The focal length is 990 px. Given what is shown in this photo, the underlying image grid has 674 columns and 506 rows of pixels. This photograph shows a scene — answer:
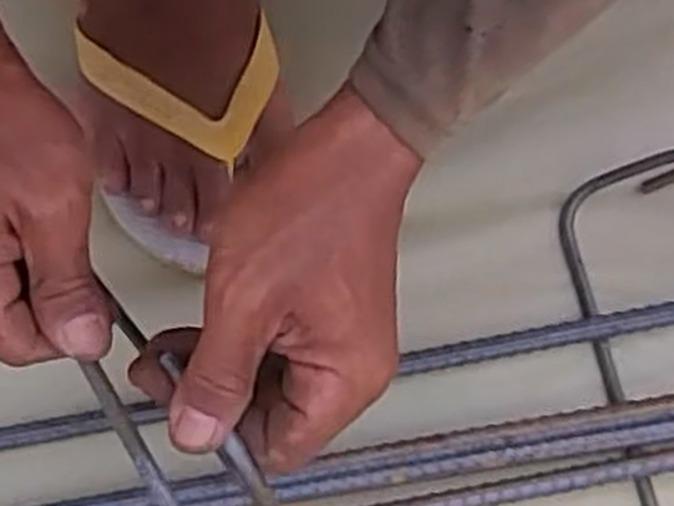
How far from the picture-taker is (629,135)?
565mm

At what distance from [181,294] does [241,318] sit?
0.683 feet

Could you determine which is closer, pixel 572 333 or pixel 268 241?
pixel 268 241

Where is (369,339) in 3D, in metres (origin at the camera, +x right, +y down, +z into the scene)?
(0.011, 0.029, 0.330)

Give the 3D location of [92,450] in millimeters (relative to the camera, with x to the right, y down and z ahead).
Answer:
(-118, 95, 466)

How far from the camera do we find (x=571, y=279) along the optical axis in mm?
541

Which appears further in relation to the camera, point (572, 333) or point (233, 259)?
point (572, 333)

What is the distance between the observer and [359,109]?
1.085ft

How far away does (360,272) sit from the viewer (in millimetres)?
330

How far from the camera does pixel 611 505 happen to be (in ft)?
1.600

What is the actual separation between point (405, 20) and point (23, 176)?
0.138 meters

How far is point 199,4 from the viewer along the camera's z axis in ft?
1.663

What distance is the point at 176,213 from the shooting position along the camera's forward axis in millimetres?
500

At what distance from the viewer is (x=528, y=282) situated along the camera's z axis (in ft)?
1.833

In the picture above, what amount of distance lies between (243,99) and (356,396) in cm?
21.8

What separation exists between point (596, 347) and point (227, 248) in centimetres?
26.0

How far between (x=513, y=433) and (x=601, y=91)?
0.208 meters

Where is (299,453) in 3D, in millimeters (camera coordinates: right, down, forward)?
(-13, 68, 331)

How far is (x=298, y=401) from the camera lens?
0.330 m

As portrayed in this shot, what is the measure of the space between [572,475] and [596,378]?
2.37 inches
